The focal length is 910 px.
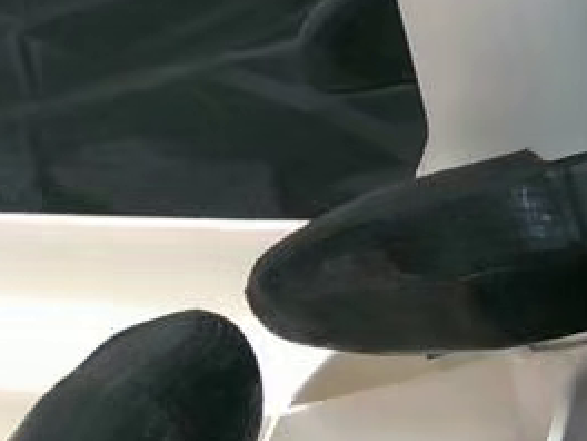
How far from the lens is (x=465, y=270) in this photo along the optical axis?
4.59 inches

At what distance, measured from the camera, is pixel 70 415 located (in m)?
0.07

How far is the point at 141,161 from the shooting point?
33.0 cm

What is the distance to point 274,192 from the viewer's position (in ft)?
0.94

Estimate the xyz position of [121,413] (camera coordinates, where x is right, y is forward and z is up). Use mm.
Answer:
(-14, 74, -15)

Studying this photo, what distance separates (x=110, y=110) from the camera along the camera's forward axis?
365 mm

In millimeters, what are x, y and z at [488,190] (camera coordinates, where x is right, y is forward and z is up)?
(25, 117, 4)

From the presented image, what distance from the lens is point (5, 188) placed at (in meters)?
0.35

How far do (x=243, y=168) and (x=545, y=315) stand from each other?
0.647 ft

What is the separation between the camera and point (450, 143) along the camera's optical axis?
149mm

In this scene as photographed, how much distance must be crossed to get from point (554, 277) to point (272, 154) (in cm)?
19.8

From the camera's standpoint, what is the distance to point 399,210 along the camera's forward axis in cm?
12.4

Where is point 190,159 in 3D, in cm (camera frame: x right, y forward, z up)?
(-3.5, 32.0, 2.1)

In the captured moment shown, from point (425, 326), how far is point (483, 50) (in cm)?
4.4

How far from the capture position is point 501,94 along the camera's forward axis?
13.8cm
